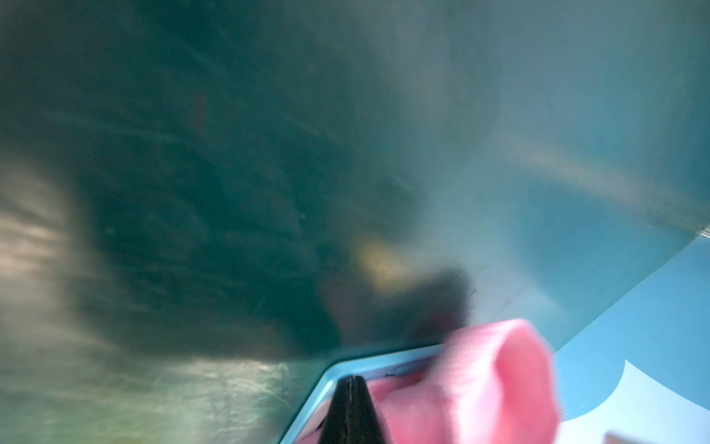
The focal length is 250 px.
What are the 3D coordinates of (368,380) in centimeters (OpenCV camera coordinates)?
(0.7, 6.2, 11.0)

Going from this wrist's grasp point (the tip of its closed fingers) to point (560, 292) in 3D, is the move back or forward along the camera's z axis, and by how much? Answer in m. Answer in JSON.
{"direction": "forward", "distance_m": 0.106}

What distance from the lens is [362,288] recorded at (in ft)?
0.25

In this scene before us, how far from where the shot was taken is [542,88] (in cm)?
6.0

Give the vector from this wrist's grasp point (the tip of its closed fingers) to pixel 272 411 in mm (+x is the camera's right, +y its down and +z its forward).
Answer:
(-31, 15, 1)

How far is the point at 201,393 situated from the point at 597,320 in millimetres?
675

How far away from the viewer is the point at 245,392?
80 mm

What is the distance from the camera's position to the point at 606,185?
0.11 metres

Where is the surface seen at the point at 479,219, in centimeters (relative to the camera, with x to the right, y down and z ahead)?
(4.2, -0.3, 8.2)

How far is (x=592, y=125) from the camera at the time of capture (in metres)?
0.08

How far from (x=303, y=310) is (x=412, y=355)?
0.07m

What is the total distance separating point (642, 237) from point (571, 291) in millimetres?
80

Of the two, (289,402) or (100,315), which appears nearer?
(100,315)

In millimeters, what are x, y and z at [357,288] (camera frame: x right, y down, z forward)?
(2, 16, 74)

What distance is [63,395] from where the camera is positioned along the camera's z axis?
51mm

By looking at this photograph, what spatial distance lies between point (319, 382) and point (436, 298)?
0.06 m

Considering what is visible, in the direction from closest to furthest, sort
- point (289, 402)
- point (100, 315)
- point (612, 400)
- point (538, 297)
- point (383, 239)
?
1. point (100, 315)
2. point (383, 239)
3. point (289, 402)
4. point (538, 297)
5. point (612, 400)

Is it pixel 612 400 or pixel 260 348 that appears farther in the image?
pixel 612 400

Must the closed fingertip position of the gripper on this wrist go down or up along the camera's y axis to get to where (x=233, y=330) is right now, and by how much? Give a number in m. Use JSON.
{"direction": "up", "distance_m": 0.027}

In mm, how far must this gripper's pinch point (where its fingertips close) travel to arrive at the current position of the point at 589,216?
139

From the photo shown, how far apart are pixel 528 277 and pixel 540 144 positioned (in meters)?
0.10

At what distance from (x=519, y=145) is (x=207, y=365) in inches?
3.95

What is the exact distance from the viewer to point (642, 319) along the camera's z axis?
0.46 meters

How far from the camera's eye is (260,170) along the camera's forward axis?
0.138ft

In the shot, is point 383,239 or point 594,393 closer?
point 383,239

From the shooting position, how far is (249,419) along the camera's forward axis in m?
0.09

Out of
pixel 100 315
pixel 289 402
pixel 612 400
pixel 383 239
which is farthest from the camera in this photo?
pixel 612 400
